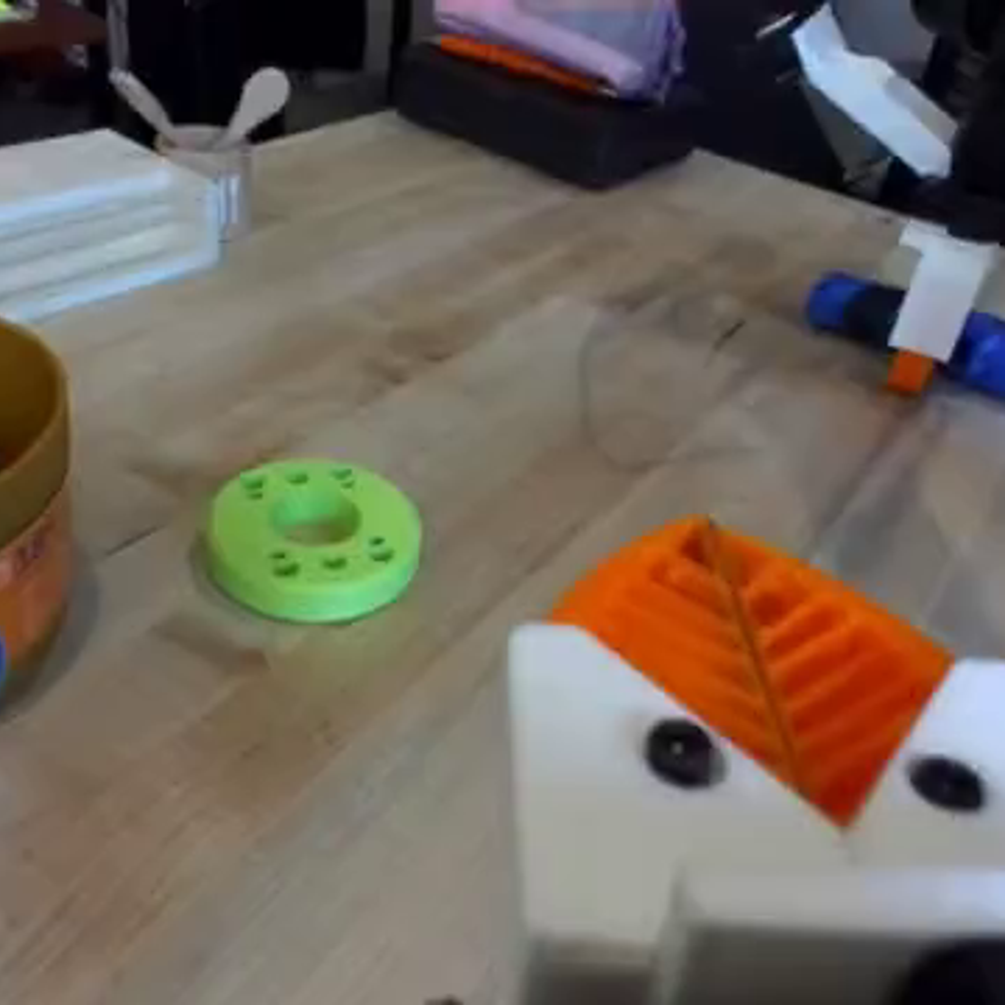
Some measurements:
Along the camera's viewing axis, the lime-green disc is 44cm out.
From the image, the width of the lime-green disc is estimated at 9cm.
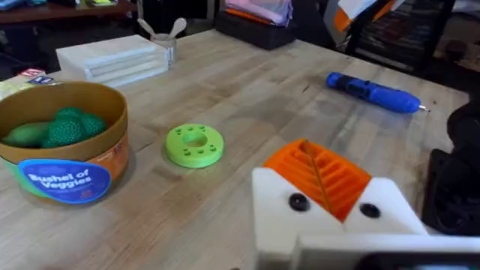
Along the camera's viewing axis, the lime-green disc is 44cm out.
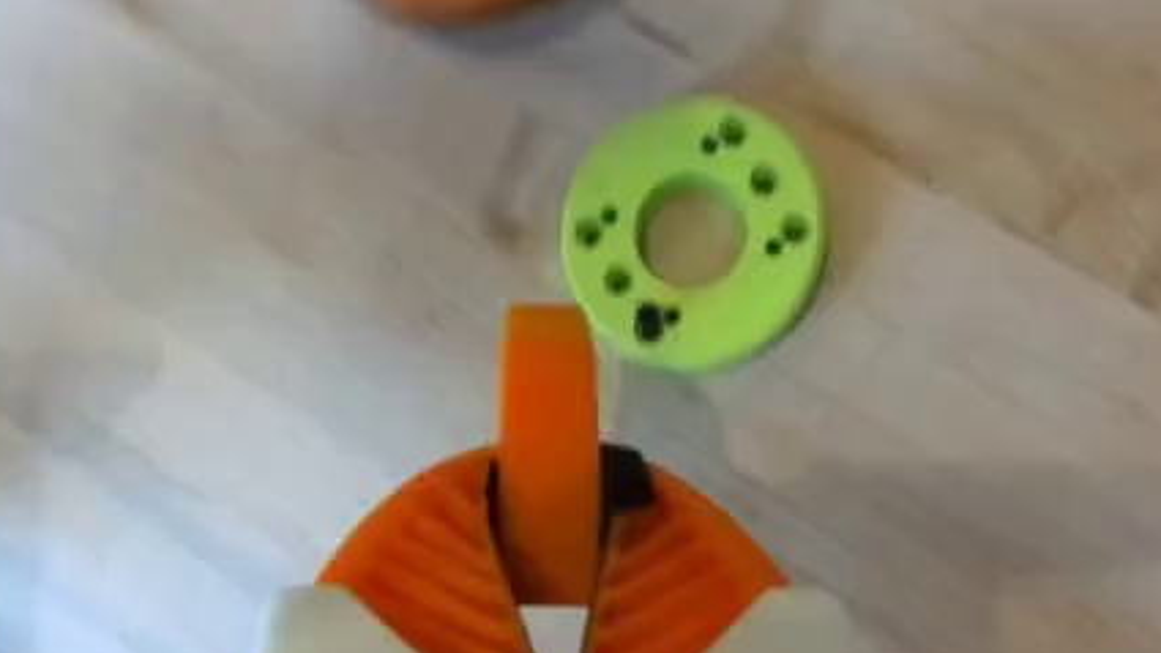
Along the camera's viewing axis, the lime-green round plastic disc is 35cm out.
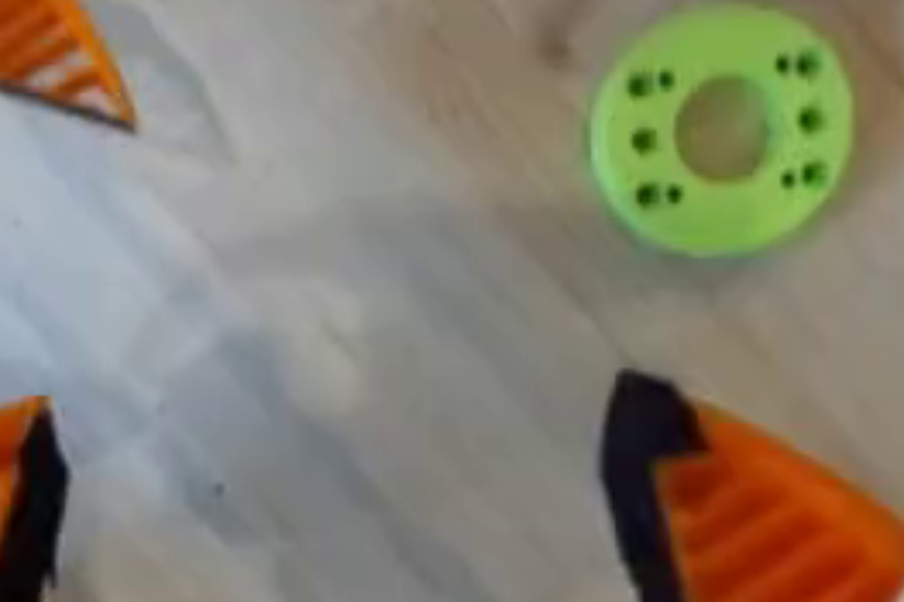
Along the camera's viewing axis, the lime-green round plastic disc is 45cm out.
